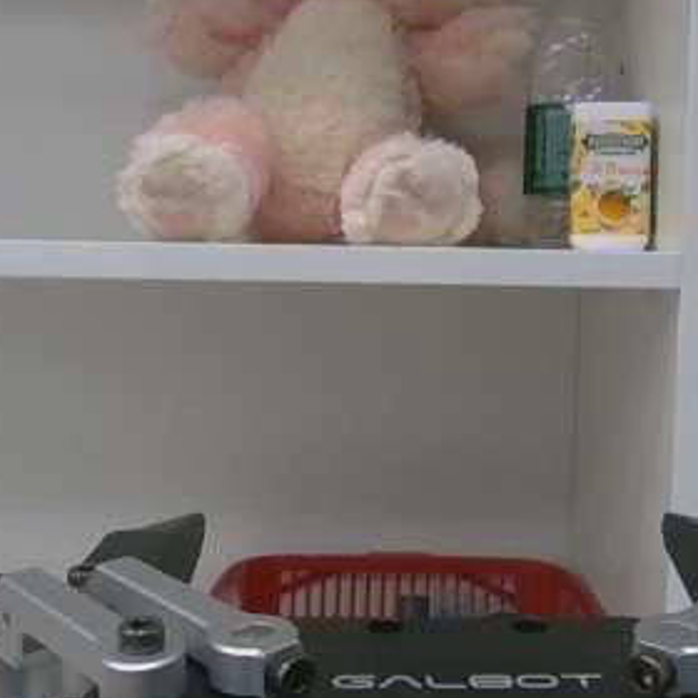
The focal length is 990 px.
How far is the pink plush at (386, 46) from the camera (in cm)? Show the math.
True size ≈ 22.9 cm
Edge pixels: (159, 41), (530, 50)
Size in the image = √((530 - 159)² + (50 - 41)²) = 371 px
Distance from the camera = focal length × true size / size in the image = 990 × 22.9 / 371 = 61.1 cm
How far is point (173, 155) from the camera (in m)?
0.49
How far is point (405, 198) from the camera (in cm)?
50.6
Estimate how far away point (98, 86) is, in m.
0.72
